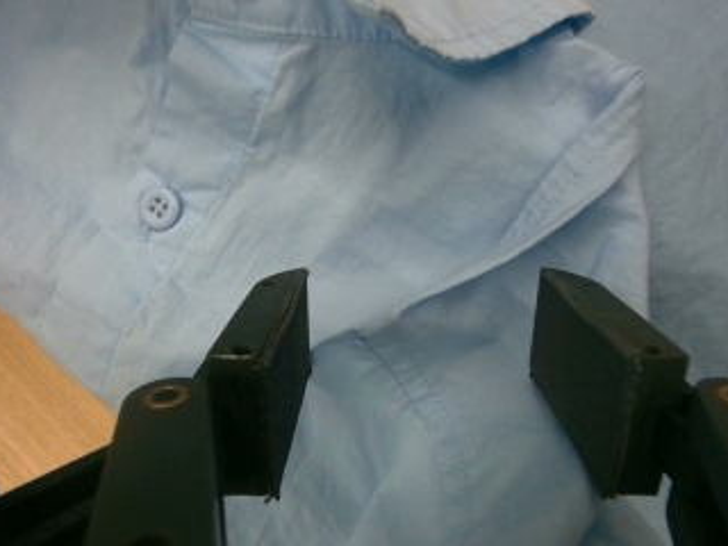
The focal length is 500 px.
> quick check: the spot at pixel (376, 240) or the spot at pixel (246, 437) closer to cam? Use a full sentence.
Of the spot at pixel (376, 240) and the spot at pixel (246, 437), the one in front from the camera's view is the spot at pixel (246, 437).
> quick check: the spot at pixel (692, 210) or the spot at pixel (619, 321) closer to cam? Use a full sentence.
Of the spot at pixel (692, 210) and the spot at pixel (619, 321), the one in front from the camera's view is the spot at pixel (619, 321).
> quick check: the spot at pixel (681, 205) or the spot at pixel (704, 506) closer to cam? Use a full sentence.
Of the spot at pixel (681, 205) and the spot at pixel (704, 506), the one in front from the camera's view is the spot at pixel (704, 506).
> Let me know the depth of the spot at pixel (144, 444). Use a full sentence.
The depth of the spot at pixel (144, 444) is 6.1 cm.
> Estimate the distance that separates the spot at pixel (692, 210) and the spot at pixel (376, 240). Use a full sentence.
The spot at pixel (692, 210) and the spot at pixel (376, 240) sit about 10.0 cm from each other.
